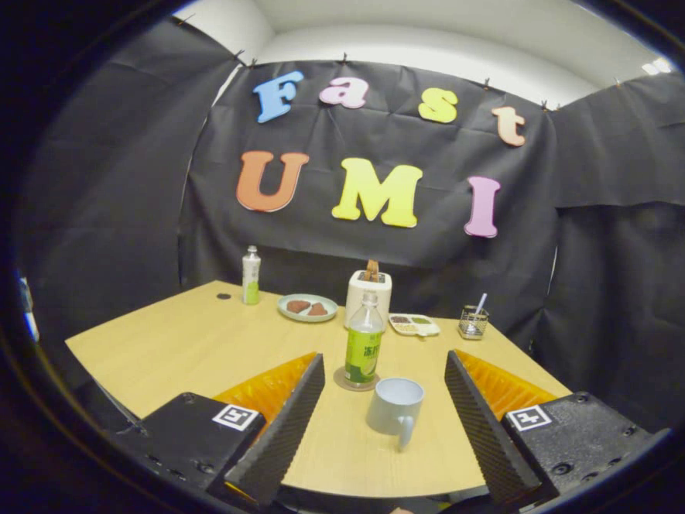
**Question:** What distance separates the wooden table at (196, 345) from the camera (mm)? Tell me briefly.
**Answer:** Looks like 433 millimetres.

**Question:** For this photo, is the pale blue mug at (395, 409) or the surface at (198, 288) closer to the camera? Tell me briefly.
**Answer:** It looks like the pale blue mug at (395, 409) is nearer.

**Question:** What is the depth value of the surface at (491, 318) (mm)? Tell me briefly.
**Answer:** 932 millimetres from the camera.

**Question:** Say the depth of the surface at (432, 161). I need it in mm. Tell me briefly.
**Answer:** 945 millimetres from the camera.

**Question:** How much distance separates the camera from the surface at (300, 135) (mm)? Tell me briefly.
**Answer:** About 980 millimetres.

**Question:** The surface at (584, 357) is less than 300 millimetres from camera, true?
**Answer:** No.

